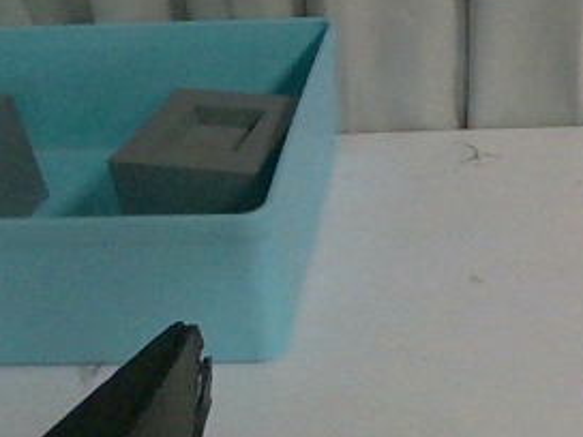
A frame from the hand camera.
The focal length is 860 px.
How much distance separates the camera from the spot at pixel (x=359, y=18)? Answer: about 60.2 cm
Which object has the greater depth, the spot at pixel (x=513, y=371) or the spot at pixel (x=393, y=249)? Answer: the spot at pixel (x=393, y=249)
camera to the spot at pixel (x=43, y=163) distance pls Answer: about 67.7 cm
